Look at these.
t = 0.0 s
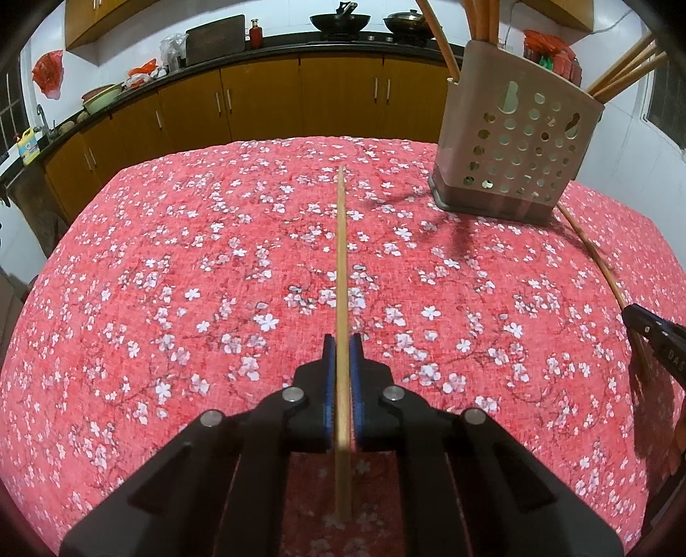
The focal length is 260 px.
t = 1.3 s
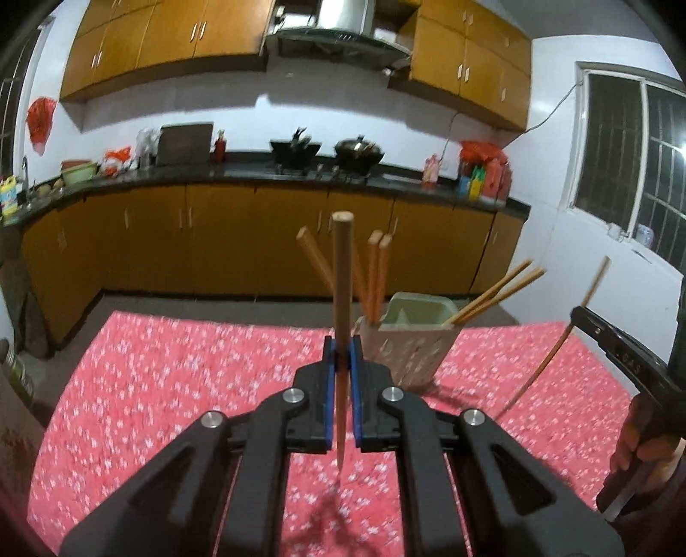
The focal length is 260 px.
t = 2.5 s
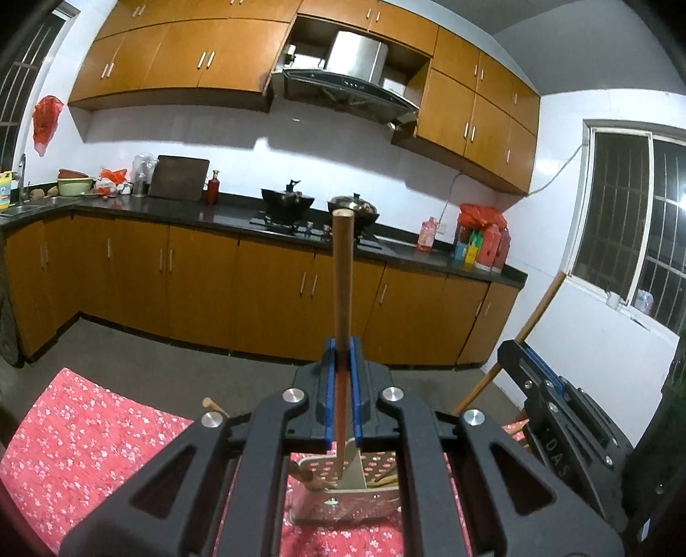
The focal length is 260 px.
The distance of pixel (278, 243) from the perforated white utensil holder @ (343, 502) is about 114.9 cm.
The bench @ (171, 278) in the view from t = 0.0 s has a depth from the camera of 15.5 cm.
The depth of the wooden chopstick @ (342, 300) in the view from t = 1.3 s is 9.6 cm.
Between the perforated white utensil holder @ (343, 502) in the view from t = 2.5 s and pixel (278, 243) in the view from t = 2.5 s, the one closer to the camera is the perforated white utensil holder @ (343, 502) in the view from t = 2.5 s.
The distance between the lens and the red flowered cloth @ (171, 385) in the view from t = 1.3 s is 30.0 cm.
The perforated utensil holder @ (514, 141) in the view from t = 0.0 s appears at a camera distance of 14.7 cm.
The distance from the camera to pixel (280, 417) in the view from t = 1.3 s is 6.7 cm.
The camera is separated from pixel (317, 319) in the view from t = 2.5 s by 141.5 cm.
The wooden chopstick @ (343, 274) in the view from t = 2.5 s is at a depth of 9.0 cm.
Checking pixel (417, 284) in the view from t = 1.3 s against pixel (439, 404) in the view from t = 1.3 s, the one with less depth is pixel (439, 404) in the view from t = 1.3 s.
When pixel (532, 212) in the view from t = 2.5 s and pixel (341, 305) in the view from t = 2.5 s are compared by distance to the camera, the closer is pixel (341, 305) in the view from t = 2.5 s.
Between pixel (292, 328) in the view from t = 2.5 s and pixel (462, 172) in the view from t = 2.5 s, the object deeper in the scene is pixel (462, 172) in the view from t = 2.5 s.
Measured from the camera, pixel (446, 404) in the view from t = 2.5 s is 141.5 cm away.
